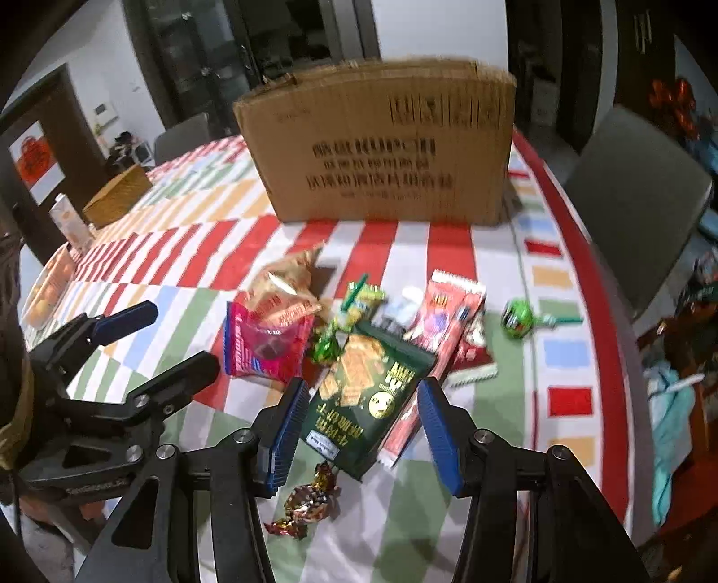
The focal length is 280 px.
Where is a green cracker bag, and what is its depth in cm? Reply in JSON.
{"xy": [368, 390], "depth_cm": 14.9}
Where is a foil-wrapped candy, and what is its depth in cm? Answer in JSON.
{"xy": [310, 502], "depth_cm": 12.6}
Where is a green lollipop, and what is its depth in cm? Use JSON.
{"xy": [518, 319], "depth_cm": 16.3}
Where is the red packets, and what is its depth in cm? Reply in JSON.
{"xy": [444, 319], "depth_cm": 16.6}
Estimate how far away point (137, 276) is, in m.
0.31
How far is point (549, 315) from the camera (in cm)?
18.2
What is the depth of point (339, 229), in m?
0.27
